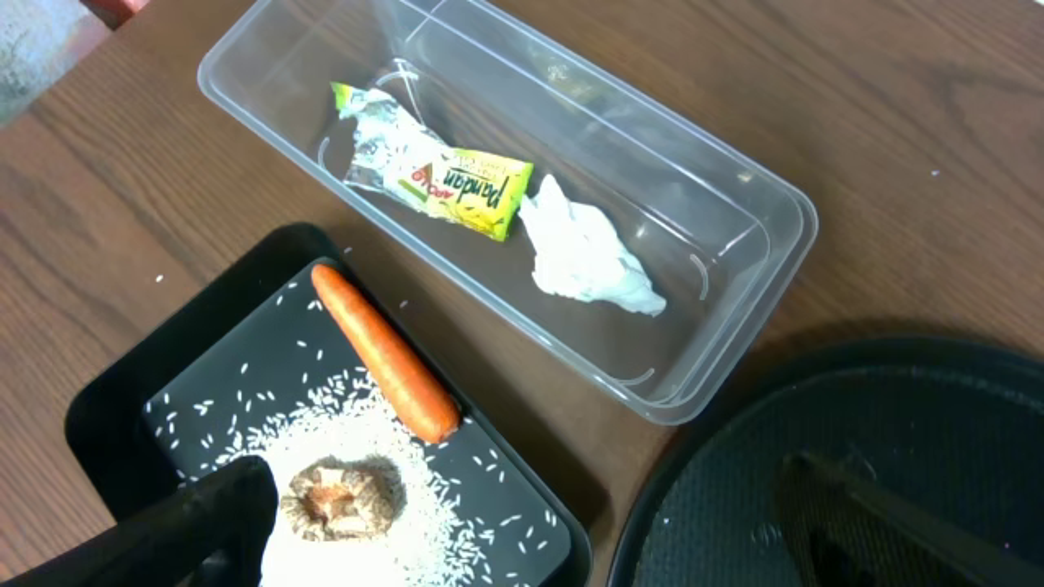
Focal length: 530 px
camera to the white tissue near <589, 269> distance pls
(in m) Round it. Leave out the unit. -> 0.32
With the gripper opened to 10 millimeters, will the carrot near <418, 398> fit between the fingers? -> no
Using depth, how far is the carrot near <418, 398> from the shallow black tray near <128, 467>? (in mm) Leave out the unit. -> 188
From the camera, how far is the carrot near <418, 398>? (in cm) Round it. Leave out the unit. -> 31
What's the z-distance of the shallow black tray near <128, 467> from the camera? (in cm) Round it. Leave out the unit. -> 32
